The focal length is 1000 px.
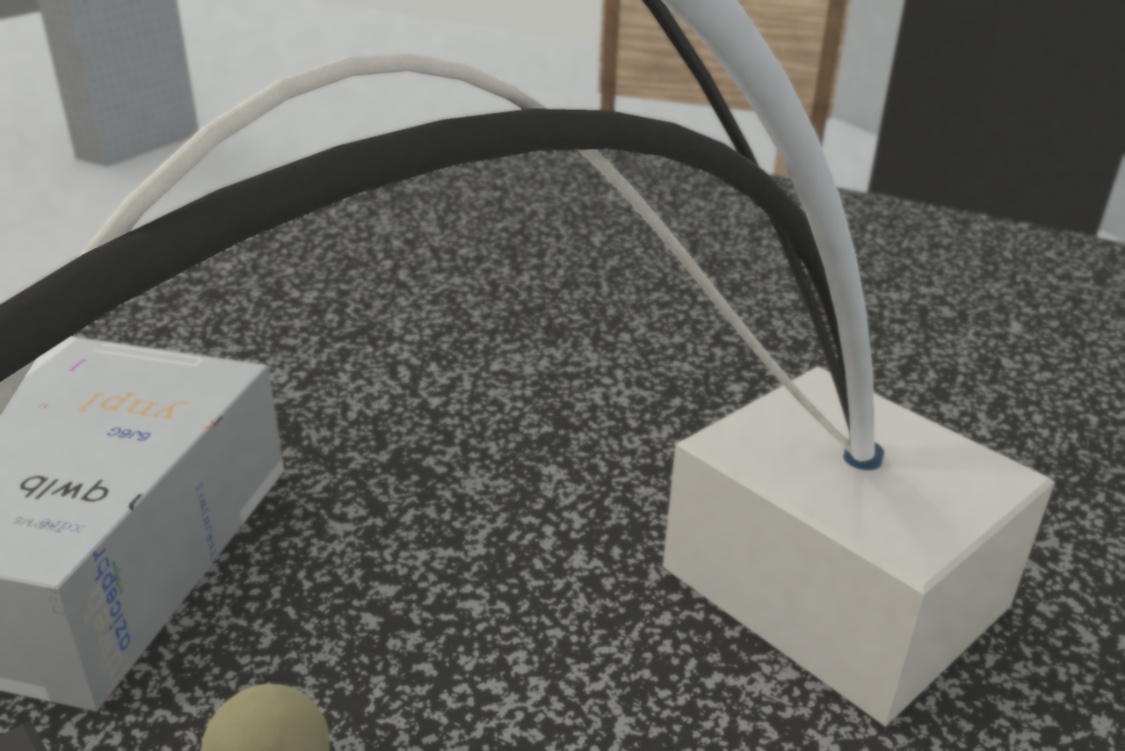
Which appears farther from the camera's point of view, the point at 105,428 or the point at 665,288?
the point at 665,288

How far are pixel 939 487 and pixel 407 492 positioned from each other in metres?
0.251

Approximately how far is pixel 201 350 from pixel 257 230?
0.489 m

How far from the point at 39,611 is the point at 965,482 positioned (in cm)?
35.5

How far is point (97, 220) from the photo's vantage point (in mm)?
2811

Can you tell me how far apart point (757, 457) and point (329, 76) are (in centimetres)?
28.6

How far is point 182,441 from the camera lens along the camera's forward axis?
42.4 centimetres

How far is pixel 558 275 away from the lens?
2.361ft

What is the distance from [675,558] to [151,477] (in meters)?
0.225

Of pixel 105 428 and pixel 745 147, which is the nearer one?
pixel 745 147

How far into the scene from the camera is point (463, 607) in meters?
0.435

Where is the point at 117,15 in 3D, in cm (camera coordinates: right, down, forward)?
(-136.6, -110.4, 305.6)

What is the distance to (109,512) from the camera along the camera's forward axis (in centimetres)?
38.4

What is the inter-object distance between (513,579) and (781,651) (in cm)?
12.1

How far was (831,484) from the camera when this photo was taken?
39.7 centimetres

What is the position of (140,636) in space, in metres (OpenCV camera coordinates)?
(-0.171, 0.106, 0.403)

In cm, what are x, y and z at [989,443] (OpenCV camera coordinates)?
(23.6, 3.8, 55.2)

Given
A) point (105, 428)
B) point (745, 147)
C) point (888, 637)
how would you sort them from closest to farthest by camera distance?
point (745, 147)
point (888, 637)
point (105, 428)

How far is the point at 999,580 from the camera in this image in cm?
41.1

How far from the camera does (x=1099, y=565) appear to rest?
469 mm

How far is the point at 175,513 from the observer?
417 millimetres

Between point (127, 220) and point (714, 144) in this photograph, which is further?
point (714, 144)

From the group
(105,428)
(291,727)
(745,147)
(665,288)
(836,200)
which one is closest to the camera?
(836,200)
